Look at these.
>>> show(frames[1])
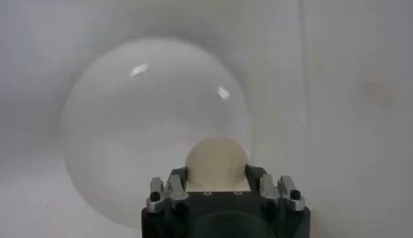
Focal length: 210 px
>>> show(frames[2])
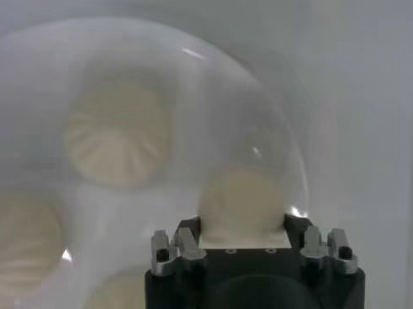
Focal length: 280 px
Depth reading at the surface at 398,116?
about 29.4 cm

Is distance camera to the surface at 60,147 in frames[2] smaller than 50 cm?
yes

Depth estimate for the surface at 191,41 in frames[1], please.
about 40.5 cm

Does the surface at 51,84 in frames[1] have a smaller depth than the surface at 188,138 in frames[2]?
no

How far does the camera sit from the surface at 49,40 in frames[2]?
about 23.0 cm

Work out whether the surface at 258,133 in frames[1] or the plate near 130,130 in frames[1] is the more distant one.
the surface at 258,133 in frames[1]

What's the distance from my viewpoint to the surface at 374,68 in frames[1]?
about 41.1 cm

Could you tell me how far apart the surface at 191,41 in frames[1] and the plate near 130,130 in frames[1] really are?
about 19.8 cm

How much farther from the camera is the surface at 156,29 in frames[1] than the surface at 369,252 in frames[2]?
8.6 cm

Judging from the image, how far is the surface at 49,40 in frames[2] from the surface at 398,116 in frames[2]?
about 34.7 cm

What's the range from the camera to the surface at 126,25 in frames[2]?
about 23.6 cm

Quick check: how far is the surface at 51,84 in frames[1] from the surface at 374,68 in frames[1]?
about 57.2 cm

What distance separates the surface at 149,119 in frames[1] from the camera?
about 37.9 cm

